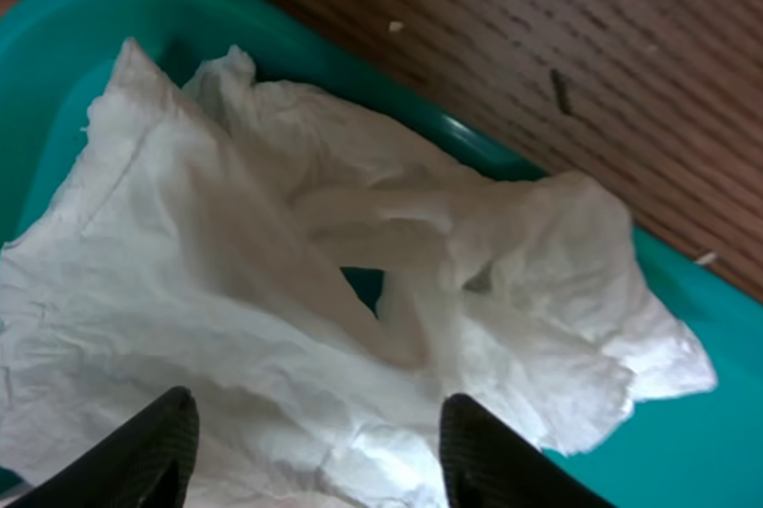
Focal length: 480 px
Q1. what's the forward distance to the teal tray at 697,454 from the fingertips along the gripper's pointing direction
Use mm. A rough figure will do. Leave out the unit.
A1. 33

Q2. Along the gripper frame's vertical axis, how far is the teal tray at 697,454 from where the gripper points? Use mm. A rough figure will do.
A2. down: 51

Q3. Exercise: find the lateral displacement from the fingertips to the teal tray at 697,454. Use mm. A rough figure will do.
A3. right: 117

